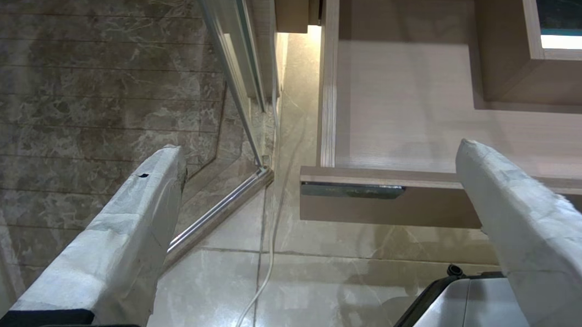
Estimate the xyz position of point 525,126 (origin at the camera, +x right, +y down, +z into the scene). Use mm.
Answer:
(342, -54, 522)

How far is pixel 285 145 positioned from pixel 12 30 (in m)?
0.70

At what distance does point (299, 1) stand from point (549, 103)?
405 millimetres

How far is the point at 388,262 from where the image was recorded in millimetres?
682

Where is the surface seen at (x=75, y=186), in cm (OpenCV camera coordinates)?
(-43.0, 4.5, 71.2)

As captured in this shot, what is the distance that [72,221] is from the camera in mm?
689

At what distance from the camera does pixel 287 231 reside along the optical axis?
0.70m

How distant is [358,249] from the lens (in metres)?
0.69

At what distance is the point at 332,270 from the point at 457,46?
1.445 ft

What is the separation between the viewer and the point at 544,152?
0.51 metres

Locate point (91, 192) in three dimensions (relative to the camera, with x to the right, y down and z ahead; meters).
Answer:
(-0.398, 0.057, 0.709)

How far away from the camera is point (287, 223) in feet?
2.31

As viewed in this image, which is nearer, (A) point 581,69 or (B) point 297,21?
(A) point 581,69

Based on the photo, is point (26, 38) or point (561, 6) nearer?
point (561, 6)

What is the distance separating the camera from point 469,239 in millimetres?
694

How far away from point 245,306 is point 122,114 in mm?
474

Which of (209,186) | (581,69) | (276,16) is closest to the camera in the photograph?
(581,69)

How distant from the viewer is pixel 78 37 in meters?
0.83

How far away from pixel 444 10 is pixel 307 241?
0.47 m

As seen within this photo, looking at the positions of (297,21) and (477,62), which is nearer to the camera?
(477,62)

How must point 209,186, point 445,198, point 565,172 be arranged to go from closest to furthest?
1. point 445,198
2. point 565,172
3. point 209,186

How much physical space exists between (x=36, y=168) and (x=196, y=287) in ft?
1.35

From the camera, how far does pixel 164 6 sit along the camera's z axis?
0.86 metres
